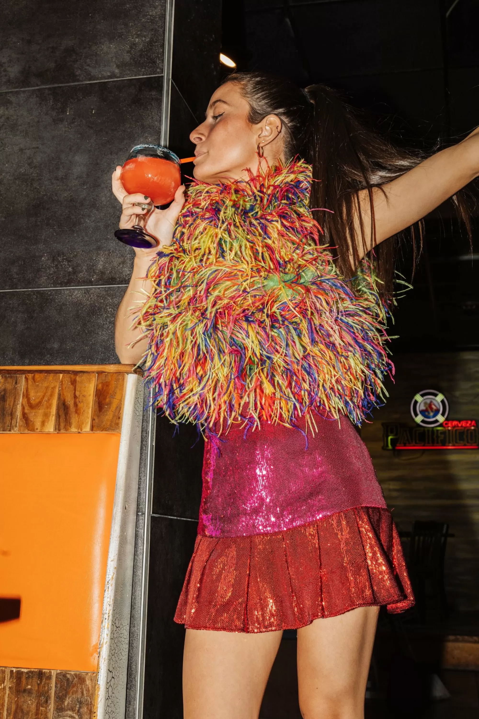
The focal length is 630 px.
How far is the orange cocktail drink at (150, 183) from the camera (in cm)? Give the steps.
Edge pixels: (119, 179), (180, 179)
True span ~ 13.8 cm
Apparent span = 180 - 119 = 61 px
Distance = focal length * true span / apparent span = 630 * 13.8 / 61 = 142.5 cm
